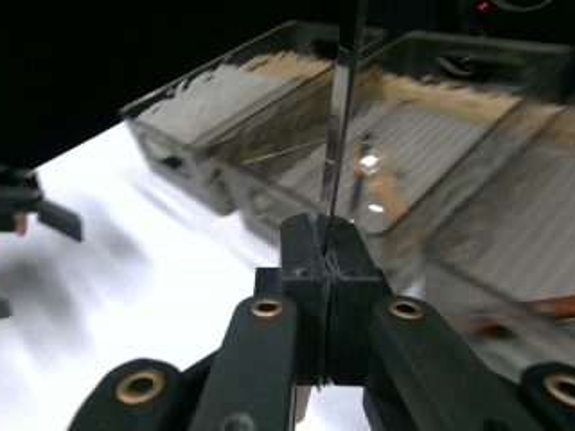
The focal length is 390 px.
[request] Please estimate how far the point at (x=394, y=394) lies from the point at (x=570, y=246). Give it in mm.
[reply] I get 264mm.
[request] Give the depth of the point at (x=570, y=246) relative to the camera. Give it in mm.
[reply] It's about 270mm away.
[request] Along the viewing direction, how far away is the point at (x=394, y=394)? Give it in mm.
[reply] Looks like 70mm.
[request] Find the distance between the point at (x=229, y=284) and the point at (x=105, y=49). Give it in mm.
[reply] About 915mm apart.
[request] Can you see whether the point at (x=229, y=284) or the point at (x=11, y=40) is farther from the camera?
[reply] The point at (x=11, y=40) is the farther one.
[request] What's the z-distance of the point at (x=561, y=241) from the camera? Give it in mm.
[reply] About 275mm.
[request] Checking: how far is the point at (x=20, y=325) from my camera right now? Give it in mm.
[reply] Roughly 314mm.
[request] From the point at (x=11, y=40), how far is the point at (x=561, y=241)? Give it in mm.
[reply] Roughly 1044mm in a straight line.
